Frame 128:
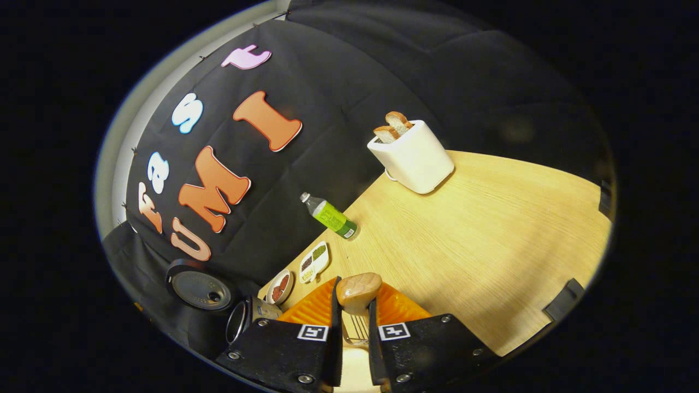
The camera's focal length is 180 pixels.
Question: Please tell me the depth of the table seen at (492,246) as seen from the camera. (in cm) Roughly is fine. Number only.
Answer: 18

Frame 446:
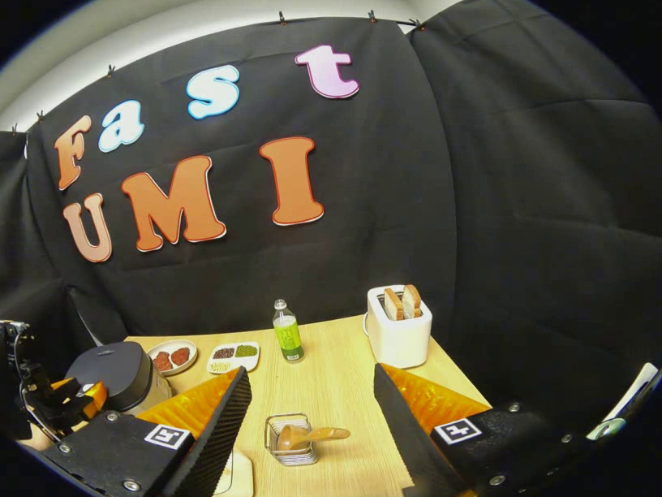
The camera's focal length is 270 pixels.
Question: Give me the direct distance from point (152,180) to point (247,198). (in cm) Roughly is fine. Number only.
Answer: 36

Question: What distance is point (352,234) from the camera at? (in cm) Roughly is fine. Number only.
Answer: 85

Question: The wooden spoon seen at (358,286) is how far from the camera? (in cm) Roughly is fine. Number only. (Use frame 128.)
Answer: 10

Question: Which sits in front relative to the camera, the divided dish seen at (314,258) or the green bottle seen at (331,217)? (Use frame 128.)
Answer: green bottle

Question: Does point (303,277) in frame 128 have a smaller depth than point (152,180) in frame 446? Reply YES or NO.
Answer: YES

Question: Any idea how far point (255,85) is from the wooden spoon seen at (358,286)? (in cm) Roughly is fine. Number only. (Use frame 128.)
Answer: 83

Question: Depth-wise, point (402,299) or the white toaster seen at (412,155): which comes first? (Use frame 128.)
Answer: point (402,299)

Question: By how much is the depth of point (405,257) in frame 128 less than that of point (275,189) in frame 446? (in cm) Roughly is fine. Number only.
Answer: 48

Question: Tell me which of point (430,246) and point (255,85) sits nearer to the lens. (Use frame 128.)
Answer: point (430,246)

